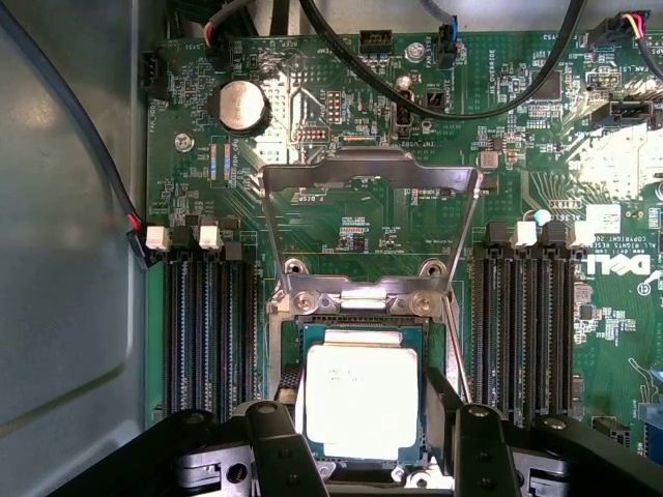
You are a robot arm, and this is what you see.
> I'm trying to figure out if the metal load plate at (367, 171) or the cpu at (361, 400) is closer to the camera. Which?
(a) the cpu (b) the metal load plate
(b)
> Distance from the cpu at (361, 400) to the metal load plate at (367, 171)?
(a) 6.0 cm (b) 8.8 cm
(b)
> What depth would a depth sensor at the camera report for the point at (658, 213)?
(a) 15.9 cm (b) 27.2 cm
(a)
